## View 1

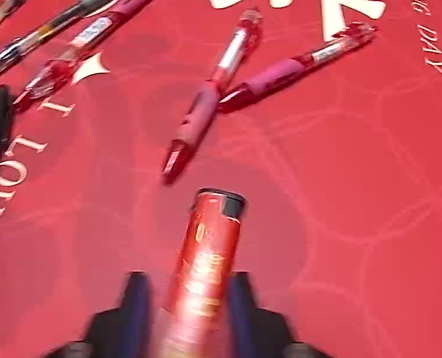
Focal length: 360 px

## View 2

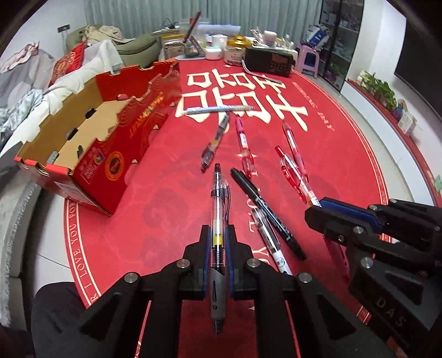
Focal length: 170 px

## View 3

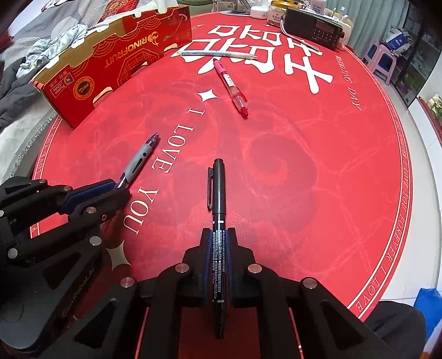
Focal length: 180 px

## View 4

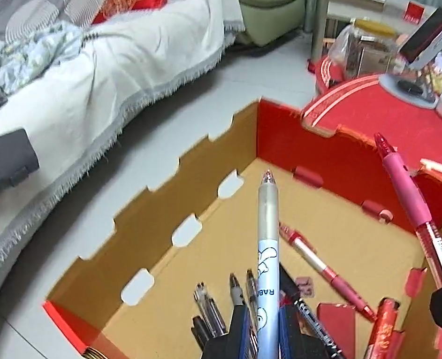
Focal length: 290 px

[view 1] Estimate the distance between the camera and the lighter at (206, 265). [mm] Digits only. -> 124
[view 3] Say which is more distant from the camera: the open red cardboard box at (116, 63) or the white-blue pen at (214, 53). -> white-blue pen
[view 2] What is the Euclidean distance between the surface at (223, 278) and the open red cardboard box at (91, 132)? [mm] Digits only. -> 365
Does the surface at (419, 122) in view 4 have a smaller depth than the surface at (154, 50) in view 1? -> No.
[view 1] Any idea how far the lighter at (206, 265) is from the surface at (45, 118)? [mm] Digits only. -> 111
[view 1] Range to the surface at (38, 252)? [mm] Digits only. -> 128
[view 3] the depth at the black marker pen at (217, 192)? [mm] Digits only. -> 133
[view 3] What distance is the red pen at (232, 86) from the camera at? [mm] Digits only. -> 190
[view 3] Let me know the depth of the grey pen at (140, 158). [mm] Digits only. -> 147
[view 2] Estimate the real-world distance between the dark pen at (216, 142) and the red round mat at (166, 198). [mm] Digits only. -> 108
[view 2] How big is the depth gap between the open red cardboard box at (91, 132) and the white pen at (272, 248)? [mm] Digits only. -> 114
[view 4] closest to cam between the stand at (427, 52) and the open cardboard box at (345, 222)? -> open cardboard box
